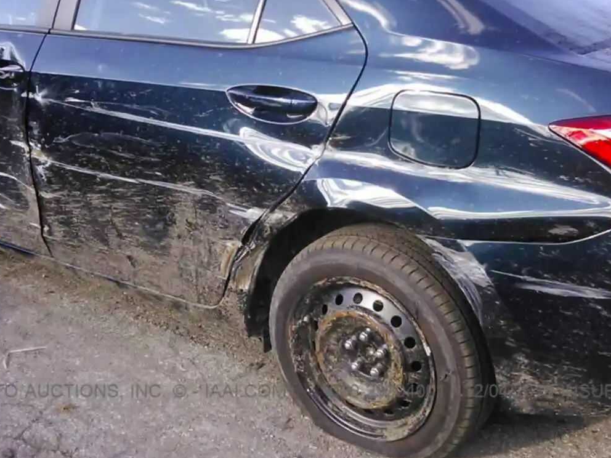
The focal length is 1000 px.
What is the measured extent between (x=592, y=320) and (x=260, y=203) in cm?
106

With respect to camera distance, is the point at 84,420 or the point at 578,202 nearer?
the point at 578,202

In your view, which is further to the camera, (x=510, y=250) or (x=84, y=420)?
(x=84, y=420)

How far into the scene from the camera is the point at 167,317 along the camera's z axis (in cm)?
403

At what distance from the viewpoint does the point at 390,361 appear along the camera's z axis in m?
3.02

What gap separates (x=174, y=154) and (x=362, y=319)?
827mm

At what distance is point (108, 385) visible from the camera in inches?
140

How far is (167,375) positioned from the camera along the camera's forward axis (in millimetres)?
3618

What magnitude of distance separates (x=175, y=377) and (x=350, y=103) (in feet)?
4.21

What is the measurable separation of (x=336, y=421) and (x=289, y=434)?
6.8 inches

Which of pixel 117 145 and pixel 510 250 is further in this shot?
pixel 117 145

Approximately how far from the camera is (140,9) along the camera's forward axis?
3.45 metres

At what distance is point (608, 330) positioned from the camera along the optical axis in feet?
8.75

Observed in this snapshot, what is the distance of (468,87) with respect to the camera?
8.91 ft

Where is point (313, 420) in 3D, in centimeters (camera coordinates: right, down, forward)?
(3, 61, 327)

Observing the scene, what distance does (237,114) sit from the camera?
312 centimetres

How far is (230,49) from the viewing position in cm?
317

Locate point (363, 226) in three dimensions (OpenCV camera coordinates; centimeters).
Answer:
(17, -1, 302)

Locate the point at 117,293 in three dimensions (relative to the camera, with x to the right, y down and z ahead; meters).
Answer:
(-0.78, 0.27, 4.23)

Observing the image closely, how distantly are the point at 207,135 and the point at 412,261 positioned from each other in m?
0.79

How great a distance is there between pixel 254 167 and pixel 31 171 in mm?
1042
